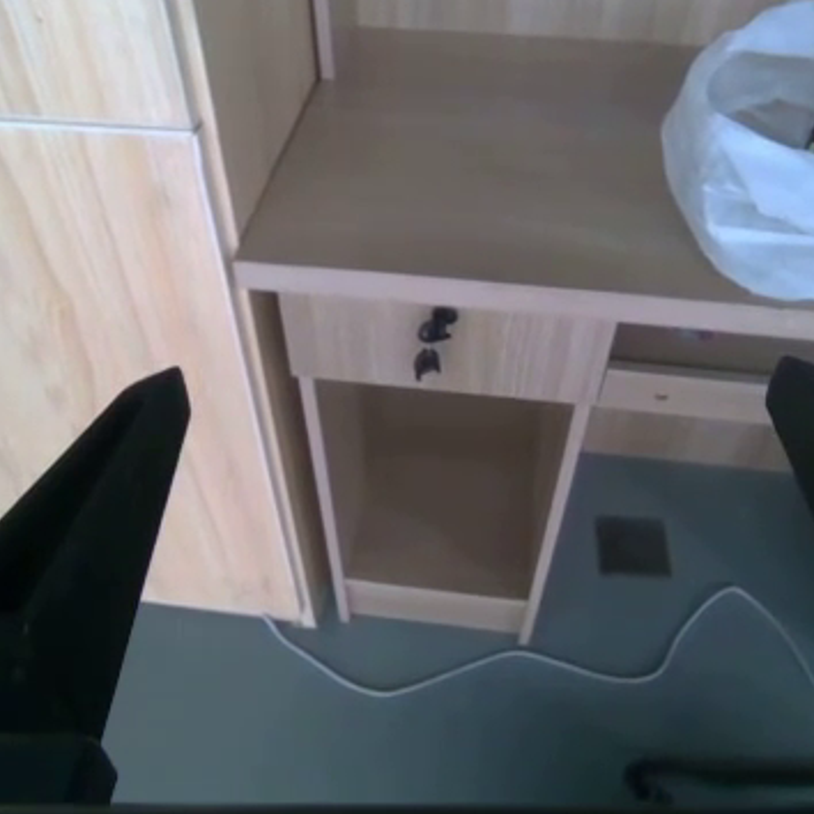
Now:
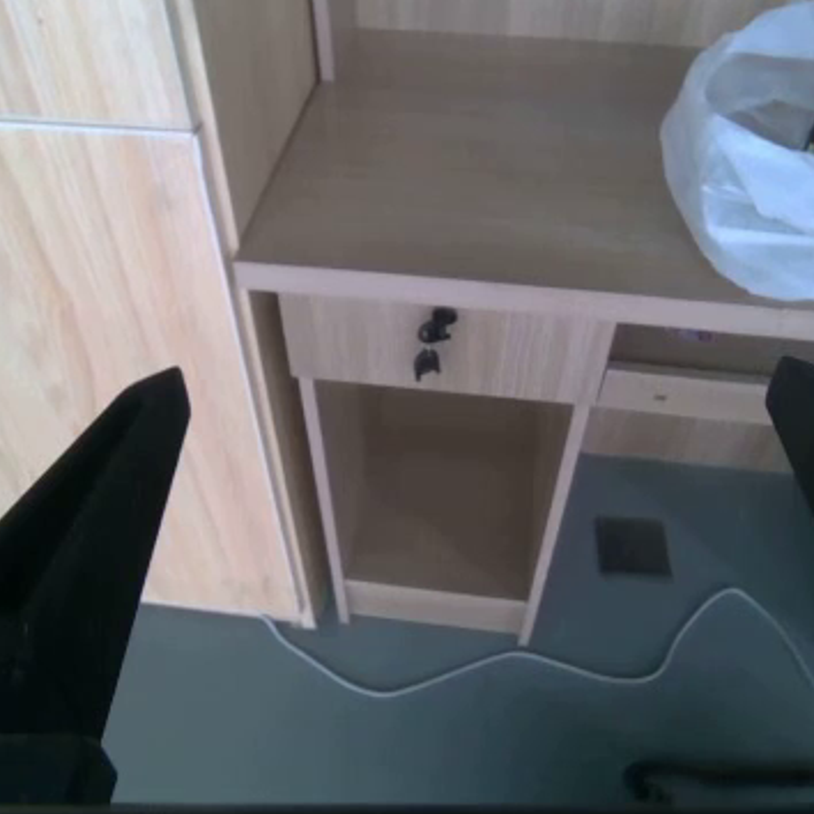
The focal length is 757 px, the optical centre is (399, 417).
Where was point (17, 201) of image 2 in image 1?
[16, 200]
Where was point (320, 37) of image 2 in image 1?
[320, 36]
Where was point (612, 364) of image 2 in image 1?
[613, 364]
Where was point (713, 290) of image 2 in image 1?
[715, 290]
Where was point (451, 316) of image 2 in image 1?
[452, 315]
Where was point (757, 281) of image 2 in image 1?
[759, 281]
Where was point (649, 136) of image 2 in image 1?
[650, 135]
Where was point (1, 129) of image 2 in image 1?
[0, 129]
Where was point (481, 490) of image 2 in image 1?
[482, 490]
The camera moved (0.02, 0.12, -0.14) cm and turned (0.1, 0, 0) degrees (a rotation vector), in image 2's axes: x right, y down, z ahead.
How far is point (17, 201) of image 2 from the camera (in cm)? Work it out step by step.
In image 1: (16, 200)
Lens distortion: small
Corrected for the turn = (16, 200) rotated by (-0.1, 0, 0) degrees = (16, 201)
Disparity in x = 16 − 17 = -1 px, too small to triangulate
Depth by eye ≈ 59.9 cm
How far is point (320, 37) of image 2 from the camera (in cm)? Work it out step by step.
In image 1: (320, 36)
Lens distortion: small
Corrected for the turn = (320, 36) rotated by (-0.1, 0, 0) degrees = (320, 38)
Disparity in y = 38 − 37 = 1 px, too small to triangulate
Depth by eye ≈ 79.1 cm
